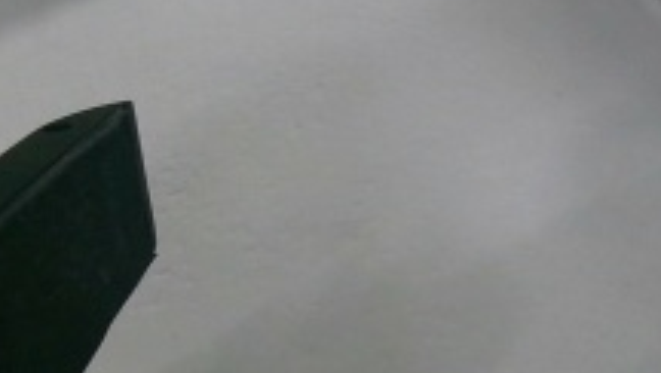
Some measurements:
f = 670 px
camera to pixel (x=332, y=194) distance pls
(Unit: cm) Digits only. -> 14.5
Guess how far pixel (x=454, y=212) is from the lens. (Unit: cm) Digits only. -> 14.0
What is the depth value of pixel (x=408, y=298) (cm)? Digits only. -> 13.2
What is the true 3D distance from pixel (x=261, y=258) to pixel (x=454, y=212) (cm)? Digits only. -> 4.1
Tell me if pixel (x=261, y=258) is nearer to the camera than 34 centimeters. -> Yes
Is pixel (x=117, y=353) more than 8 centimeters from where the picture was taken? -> Yes
